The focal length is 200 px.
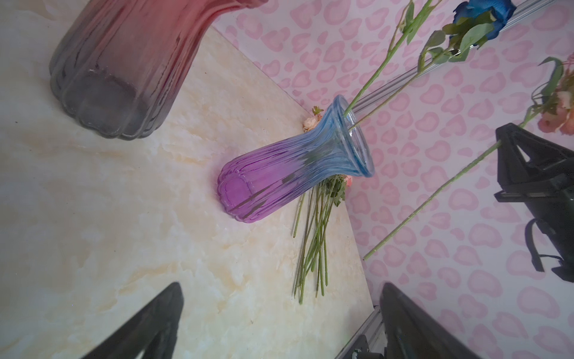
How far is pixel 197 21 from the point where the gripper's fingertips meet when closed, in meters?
0.19

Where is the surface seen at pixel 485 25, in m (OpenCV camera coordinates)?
(0.241, -0.168, 0.234)

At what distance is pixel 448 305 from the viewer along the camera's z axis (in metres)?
0.63

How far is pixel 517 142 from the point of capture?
28.6cm

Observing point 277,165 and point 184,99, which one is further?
point 184,99

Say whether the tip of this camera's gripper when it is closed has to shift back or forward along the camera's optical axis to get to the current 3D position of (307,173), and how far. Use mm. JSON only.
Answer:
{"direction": "forward", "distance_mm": 166}

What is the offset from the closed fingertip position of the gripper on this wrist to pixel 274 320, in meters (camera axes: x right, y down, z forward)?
(-0.007, 0.168, 0.239)

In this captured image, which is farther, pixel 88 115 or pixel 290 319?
pixel 290 319

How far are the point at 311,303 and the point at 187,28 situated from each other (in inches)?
18.45

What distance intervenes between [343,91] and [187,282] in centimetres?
80.9

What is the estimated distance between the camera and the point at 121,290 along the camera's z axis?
197mm

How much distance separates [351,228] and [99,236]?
74.9cm

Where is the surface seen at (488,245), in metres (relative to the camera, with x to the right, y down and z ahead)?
(0.623, 0.183, 0.598)

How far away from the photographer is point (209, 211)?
0.999 feet

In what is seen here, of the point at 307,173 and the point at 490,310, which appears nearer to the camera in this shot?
the point at 307,173

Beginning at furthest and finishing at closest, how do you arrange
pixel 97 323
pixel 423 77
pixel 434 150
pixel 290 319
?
pixel 423 77 > pixel 434 150 > pixel 290 319 > pixel 97 323

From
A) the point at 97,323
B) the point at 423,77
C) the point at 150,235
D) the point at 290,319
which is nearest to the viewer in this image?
the point at 97,323

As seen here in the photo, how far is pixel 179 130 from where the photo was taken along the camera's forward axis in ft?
1.02

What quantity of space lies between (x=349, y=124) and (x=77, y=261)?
324 millimetres

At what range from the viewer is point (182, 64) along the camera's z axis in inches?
7.37

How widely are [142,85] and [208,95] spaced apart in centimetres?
21.1

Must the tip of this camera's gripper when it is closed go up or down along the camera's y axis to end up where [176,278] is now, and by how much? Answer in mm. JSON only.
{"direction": "down", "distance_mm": 59}

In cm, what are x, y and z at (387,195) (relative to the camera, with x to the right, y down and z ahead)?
(42.0, 6.0, 78.2)

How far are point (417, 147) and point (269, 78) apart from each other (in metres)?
0.59

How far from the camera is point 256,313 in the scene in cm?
31.1

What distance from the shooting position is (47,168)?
0.18 metres

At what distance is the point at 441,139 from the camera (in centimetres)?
70.5
